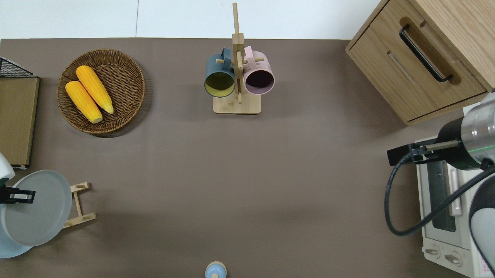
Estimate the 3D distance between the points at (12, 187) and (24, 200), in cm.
3.7
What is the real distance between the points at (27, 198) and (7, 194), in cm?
3.7
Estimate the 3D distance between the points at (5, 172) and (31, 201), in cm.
12.4
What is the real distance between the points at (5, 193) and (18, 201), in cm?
7.5
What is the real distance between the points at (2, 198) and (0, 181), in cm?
7.6
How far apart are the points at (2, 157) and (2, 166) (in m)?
0.018
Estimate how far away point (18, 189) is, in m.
0.578
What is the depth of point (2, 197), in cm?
51.0
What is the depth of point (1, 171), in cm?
45.9
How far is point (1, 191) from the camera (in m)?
0.508
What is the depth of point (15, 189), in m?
0.569
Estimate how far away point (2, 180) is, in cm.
46.4
